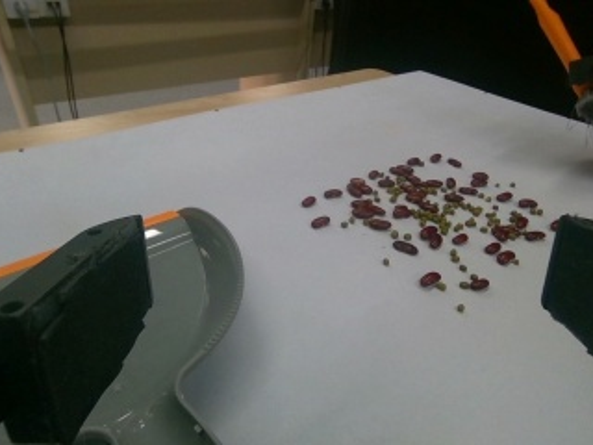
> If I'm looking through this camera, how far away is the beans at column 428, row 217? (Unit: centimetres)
31.2cm
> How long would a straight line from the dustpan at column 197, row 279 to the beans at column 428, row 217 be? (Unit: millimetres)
181mm
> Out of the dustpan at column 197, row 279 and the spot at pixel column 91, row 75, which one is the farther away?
the spot at pixel column 91, row 75
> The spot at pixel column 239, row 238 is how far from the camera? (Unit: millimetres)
278mm
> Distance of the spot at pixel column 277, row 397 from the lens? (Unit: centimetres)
18.4cm
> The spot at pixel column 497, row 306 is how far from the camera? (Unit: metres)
0.240m
